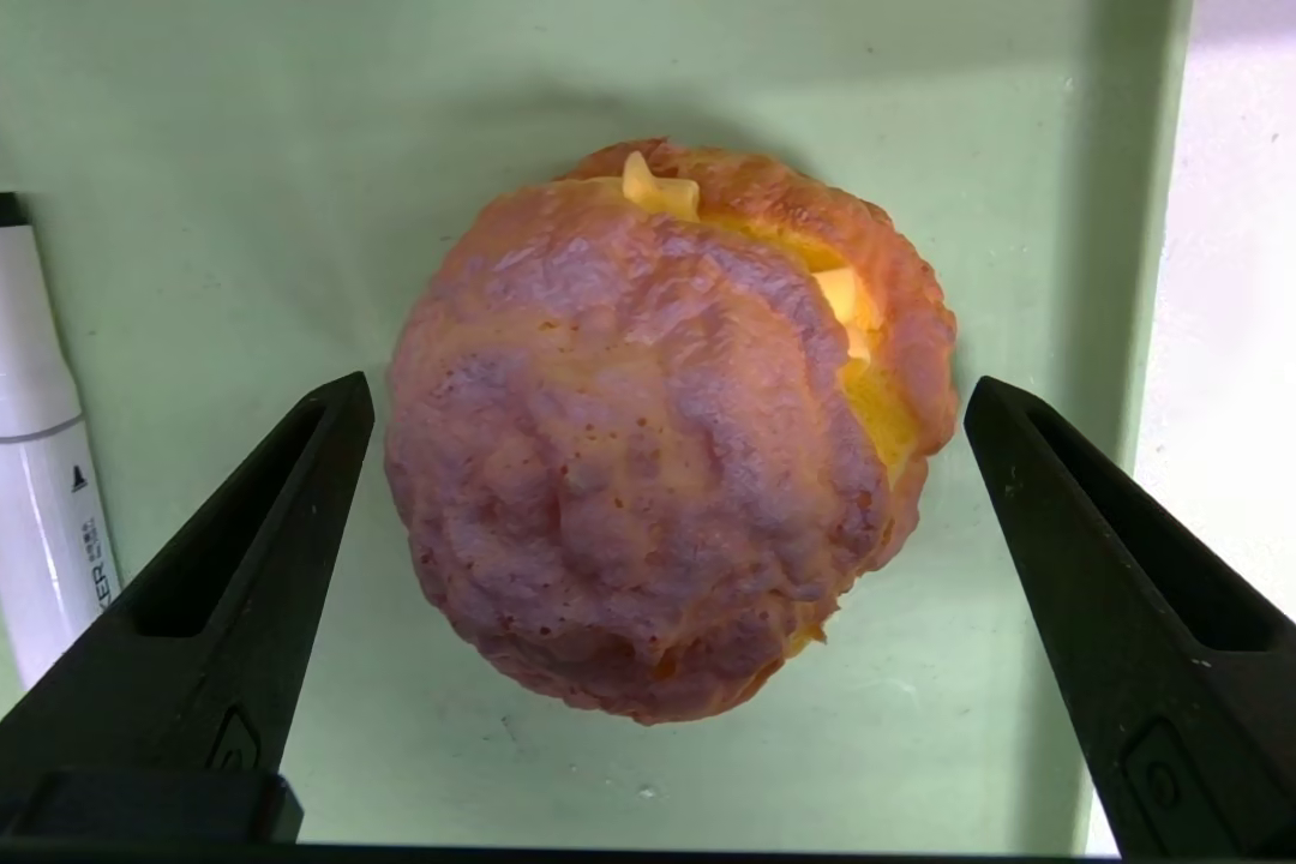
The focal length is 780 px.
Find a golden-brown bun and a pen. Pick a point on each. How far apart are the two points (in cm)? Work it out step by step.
Golden-brown bun: at (653, 456), depth ≈ 7.3 cm
Pen: at (18, 419), depth ≈ 12.1 cm
Difference across the image ≈ 9.6 cm
Depth difference = 12.1 - 7.3 = 4.8 cm
Distance = √(difference across the image² + depth difference²) = √(9.6² + 4.8²) = 10.7 cm
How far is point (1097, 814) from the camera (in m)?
0.16
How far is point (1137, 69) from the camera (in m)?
0.11
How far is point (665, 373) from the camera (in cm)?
7.3
